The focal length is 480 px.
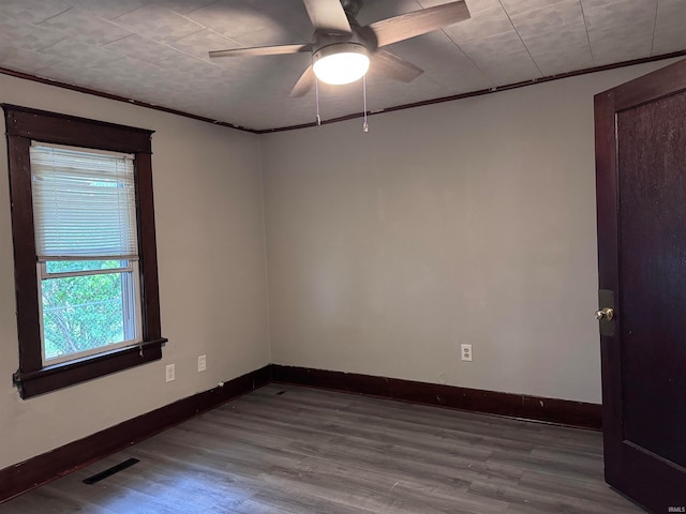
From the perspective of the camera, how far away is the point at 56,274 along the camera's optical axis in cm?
280

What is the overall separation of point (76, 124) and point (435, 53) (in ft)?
7.10

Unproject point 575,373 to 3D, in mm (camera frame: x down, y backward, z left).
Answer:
(765, -3145, -1527)

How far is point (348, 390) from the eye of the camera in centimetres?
405

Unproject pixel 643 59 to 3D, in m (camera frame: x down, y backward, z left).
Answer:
(-1.16, -2.81, -1.77)

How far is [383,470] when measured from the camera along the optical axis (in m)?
2.67

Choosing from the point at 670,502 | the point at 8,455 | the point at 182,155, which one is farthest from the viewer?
the point at 182,155

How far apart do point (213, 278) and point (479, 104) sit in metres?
2.42

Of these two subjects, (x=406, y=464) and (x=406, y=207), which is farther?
(x=406, y=207)

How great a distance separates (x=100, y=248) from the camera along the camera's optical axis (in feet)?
9.98

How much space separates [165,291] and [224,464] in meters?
1.29

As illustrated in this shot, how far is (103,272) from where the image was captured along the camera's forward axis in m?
3.07

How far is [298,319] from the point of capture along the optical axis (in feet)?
14.1

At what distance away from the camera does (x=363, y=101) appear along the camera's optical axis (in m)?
3.46

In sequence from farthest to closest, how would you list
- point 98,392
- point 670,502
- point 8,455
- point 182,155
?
point 182,155 → point 98,392 → point 8,455 → point 670,502

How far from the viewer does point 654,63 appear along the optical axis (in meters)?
2.82

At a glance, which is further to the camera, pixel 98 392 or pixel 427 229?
pixel 427 229

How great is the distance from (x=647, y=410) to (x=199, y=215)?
124 inches

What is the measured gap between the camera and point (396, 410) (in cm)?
359

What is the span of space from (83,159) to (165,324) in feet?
4.08

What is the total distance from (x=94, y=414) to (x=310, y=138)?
8.67 feet

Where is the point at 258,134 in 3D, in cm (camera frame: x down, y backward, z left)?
(-112, -434, 76)

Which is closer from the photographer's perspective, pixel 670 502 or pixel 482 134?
pixel 670 502
